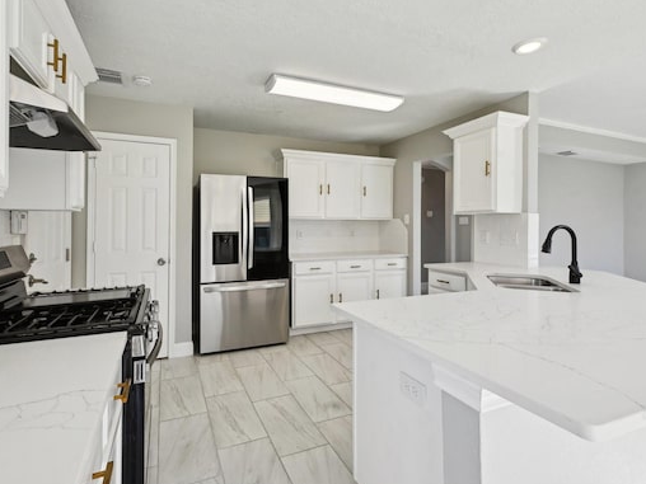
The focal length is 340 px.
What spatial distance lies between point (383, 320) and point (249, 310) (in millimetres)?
2371

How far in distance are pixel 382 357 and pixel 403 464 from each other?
0.36 m

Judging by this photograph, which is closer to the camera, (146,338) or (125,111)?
(146,338)

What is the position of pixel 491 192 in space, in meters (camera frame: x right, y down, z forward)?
(1.43, -0.43, 3.10)

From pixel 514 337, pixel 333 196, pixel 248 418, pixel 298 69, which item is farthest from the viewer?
pixel 333 196

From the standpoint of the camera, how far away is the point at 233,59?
2384 mm

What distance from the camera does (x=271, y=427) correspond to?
2.06 meters

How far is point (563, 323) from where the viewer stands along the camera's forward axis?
4.02 feet

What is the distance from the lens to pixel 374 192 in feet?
15.0

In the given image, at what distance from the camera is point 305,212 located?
412cm

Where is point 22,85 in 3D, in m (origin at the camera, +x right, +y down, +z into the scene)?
(-0.94, -0.49, 1.01)

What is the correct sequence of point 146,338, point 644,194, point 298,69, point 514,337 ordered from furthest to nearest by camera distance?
point 644,194
point 298,69
point 146,338
point 514,337

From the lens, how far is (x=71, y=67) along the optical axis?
5.63 feet

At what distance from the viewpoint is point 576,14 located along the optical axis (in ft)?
6.62

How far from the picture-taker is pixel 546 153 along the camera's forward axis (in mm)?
4995

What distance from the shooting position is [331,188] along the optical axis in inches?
168

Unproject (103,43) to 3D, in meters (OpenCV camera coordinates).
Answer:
(-1.41, -1.27, 2.11)

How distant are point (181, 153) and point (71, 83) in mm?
1459

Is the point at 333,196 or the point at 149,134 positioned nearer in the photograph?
the point at 149,134

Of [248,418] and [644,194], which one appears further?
[644,194]

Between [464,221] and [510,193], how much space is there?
2.41 meters

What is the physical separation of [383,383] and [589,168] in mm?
5857

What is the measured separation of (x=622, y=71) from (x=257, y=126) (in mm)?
3210
